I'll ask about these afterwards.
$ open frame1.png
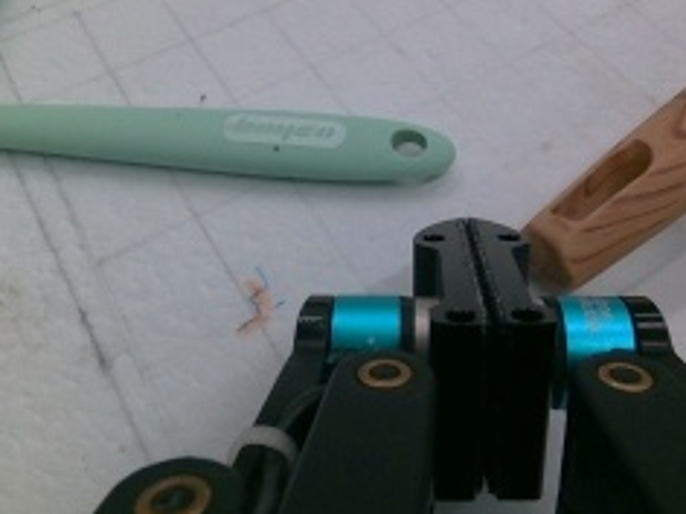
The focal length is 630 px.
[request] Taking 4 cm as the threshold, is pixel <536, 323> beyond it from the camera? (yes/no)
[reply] yes
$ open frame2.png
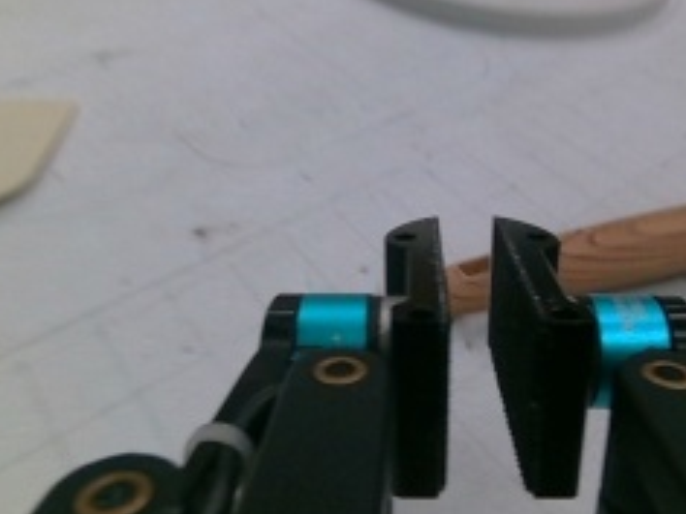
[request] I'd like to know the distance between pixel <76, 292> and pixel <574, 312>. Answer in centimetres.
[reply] 14.9
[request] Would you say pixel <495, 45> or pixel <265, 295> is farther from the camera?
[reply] pixel <495, 45>
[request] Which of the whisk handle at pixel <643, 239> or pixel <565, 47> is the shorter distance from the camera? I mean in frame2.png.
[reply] whisk handle at pixel <643, 239>
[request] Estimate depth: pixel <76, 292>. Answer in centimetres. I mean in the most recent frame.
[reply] 18.4
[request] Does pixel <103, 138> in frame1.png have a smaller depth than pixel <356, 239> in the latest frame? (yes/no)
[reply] yes
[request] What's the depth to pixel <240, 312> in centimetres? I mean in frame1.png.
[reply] 11.5
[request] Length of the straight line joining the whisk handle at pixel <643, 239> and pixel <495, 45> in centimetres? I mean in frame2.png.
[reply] 14.9
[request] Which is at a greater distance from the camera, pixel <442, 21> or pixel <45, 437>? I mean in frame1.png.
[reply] pixel <442, 21>
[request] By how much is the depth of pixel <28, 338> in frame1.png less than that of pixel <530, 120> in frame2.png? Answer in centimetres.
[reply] 13.2
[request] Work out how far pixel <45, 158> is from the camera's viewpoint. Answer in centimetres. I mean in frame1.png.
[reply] 13.6
